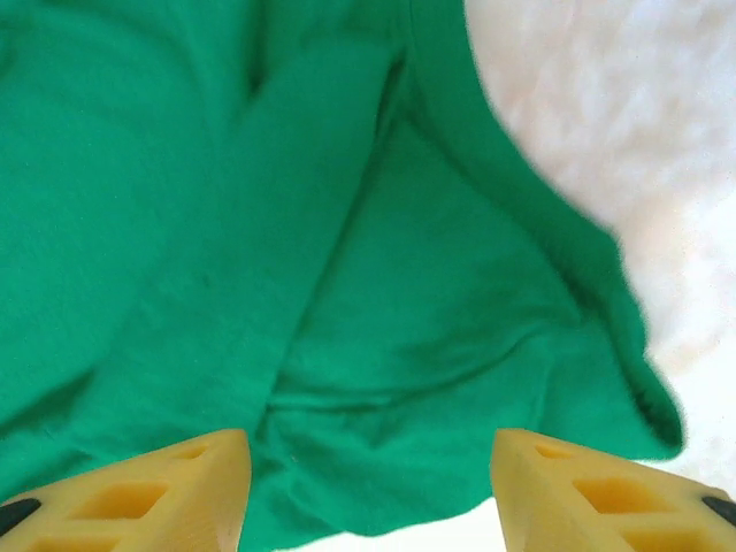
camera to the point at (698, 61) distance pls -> I'd estimate 152 millimeters.
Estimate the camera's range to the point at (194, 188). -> Maybe 178 millimeters.
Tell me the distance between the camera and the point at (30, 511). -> 61 millimeters from the camera.
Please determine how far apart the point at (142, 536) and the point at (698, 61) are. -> Best guess: 201 millimeters.
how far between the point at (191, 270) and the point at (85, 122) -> That's roughly 78 millimeters.
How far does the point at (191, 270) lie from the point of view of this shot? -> About 179 millimeters.
